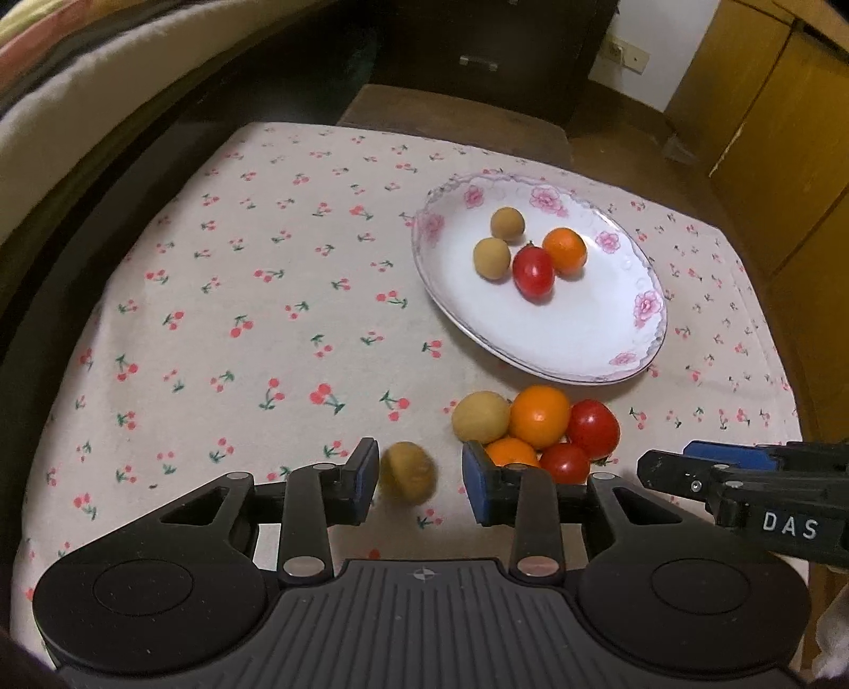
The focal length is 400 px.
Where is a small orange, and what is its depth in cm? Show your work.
Pixel: (540, 410)
Opposite edges: (526, 442), (553, 387)
Apparent size = sqrt((553 - 526)^2 + (442 - 387)^2) = 61 px
Actual size: about 3.3 cm
Distance from the camera = focal length * actual size / apparent size = 400 * 3.3 / 61 = 21.6 cm
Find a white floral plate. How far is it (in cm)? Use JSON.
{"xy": [599, 331], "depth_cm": 26.3}
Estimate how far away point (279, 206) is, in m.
0.282
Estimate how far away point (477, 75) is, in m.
0.834
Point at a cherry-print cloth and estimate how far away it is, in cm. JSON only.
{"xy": [266, 328], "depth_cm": 22.5}
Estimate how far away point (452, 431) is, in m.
0.217
